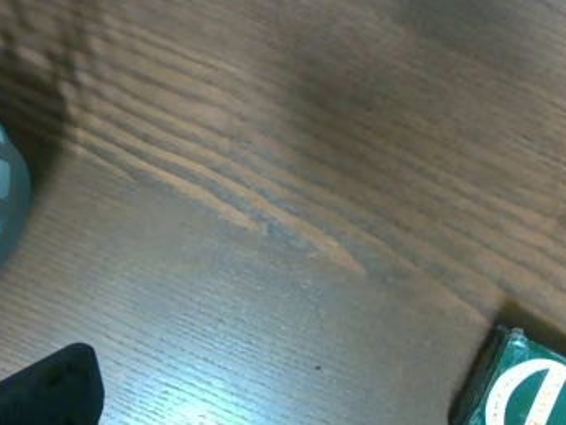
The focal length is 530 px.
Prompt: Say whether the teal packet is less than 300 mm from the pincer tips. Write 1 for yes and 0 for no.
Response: 1

